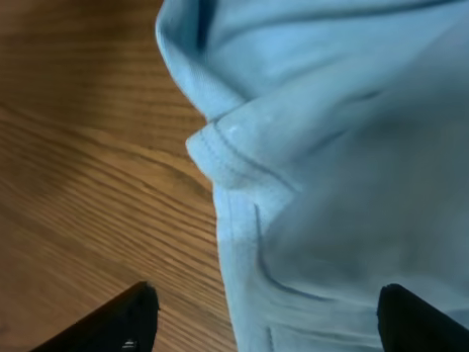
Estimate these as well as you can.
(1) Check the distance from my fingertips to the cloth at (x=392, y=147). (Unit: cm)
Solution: 7.7
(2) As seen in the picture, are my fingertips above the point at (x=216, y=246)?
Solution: no
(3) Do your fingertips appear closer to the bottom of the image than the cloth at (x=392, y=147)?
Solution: yes
